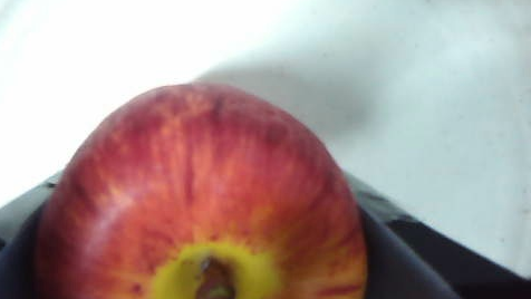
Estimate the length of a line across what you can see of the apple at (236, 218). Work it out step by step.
Actual size: about 6.1 cm
Opposite edges: (41, 218), (359, 218)
Size in pixels = 359 - 41 = 318 px
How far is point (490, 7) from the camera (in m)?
0.131
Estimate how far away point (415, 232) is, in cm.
9.7
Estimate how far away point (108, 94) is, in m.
0.153
